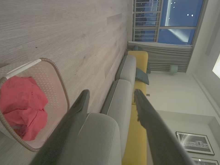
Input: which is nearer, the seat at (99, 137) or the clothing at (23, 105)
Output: clothing
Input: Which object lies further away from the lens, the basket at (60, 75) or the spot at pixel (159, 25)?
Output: spot at pixel (159, 25)
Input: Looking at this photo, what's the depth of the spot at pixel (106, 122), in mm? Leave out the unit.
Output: 802
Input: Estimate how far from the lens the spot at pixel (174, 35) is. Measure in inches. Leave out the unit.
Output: 145.9
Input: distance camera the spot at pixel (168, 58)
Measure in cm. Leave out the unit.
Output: 383.8
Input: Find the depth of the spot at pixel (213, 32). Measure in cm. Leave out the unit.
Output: 312.3
